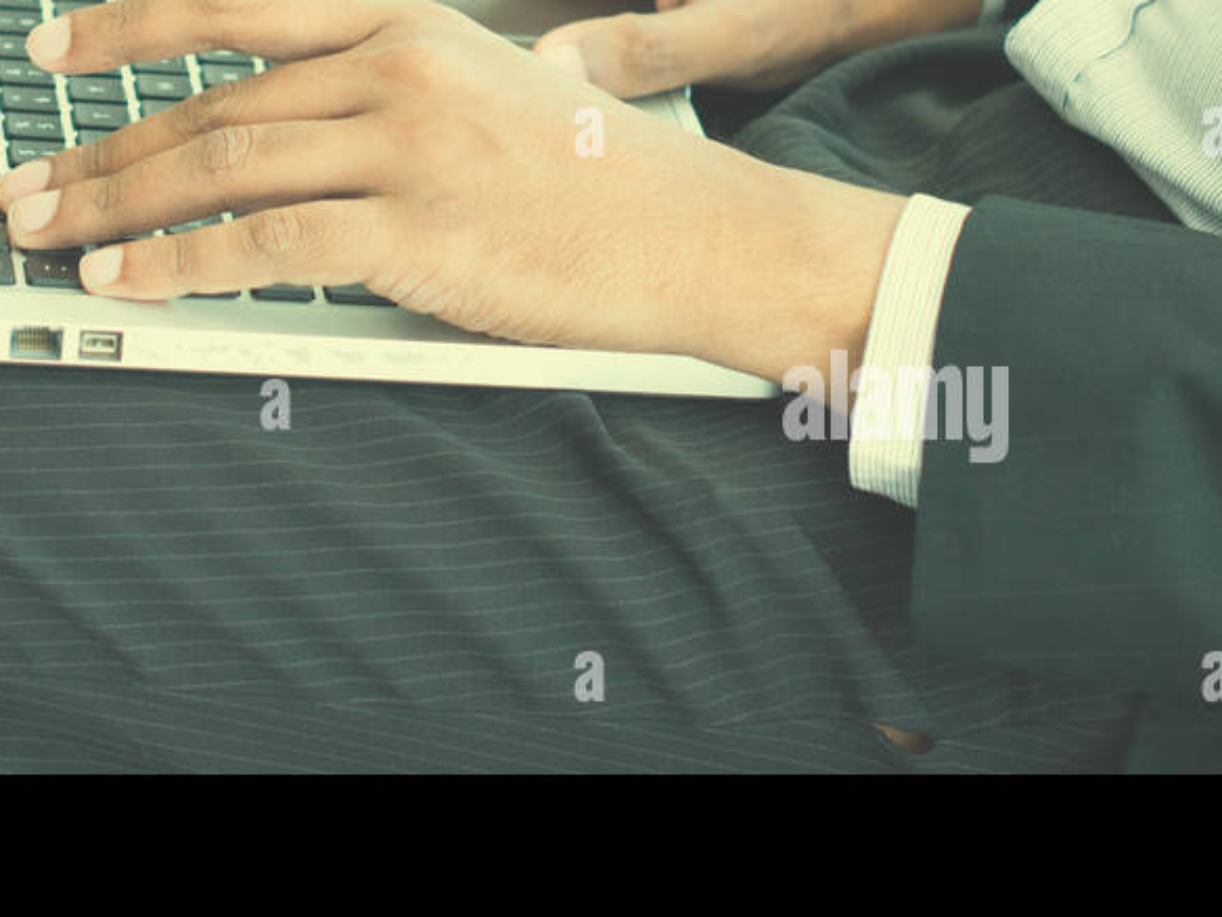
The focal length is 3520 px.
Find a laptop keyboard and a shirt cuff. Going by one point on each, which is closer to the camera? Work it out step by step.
Laptop keyboard: pixel (72, 107), depth ~ 91.2 cm
Shirt cuff: pixel (902, 352), depth ~ 82.3 cm
Compare the depths: 82.3 < 91.2
Answer: shirt cuff
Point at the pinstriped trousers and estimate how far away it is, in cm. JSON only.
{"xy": [116, 507], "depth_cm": 80.9}
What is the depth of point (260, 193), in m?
0.82
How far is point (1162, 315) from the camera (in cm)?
80.3
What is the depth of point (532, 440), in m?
0.83
